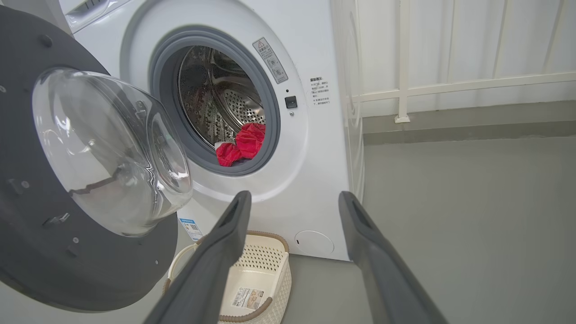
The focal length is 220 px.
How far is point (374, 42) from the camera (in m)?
1.001
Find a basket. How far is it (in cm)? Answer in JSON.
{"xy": [258, 282], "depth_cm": 58.7}
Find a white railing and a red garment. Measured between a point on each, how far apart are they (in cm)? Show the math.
White railing: pixel (405, 91), depth ≈ 104.5 cm
Red garment: pixel (250, 135), depth ≈ 55.7 cm
Offset in the image plane ≈ 70.3 cm
Depth offset = 104.5 − 55.7 = 48.8 cm
Straight-line distance = √(offset in the image plane² + depth offset²) = √(70.3² + 48.8²) = 85.6 cm
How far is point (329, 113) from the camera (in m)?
0.381
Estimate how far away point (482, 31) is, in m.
0.868
